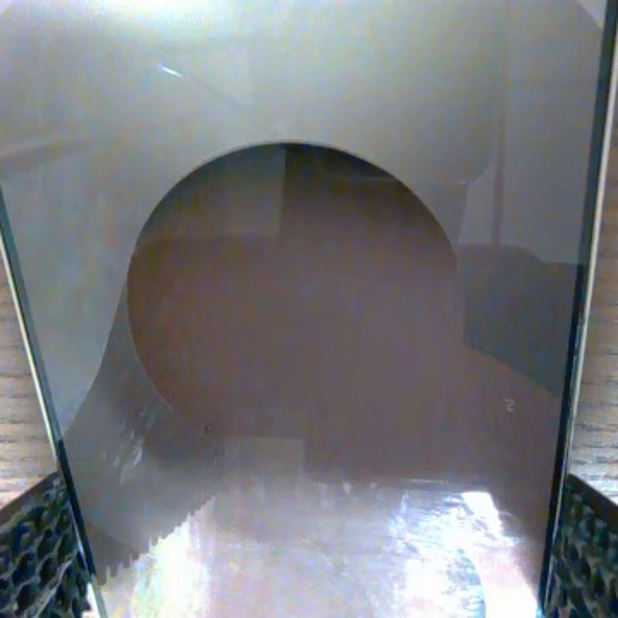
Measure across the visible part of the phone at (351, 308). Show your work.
Real size ~ 8.7 cm
Opposite edges: (18, 308), (587, 308)
Size in pixels = 587 - 18 = 569 px
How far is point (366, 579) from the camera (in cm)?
10.1
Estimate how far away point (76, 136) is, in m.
0.076
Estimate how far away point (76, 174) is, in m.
0.078
